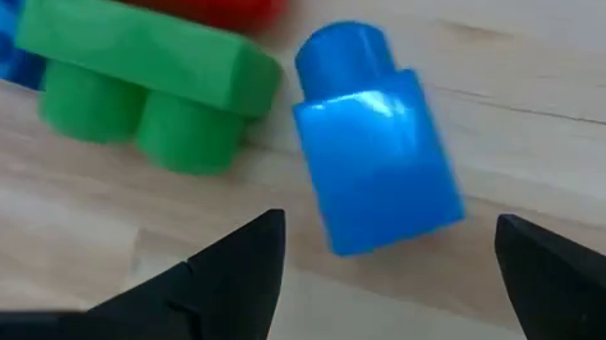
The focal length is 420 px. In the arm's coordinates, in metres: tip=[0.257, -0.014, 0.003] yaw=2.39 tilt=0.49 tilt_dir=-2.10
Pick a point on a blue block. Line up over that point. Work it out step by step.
Blue block: pixel (385, 187)
Where the gripper would land: (393, 228)
Error right in the picture ~ -0.001 m
Error up in the picture ~ 0.010 m
Picture right, in the arm's axes = (cos(yaw), sin(yaw)) = (cos(2.39), sin(2.39)) = (-0.731, 0.683)
Picture up, in the arm's axes = (-sin(yaw), cos(yaw)) = (-0.683, -0.731)
Move = error right * picture right + error up * picture up = -0.001 * (-0.731, 0.683) + 0.010 * (-0.683, -0.731) = (-0.006, -0.008) m
Target = tip + move = (0.257, -0.014) + (-0.006, -0.008) = (0.251, -0.022) m
Distance to move = sqrt((-0.006)**2 + (-0.008)**2) = 0.010 m
Lined up before moving (within 0.02 m)? 0.010 < 0.02, so yes
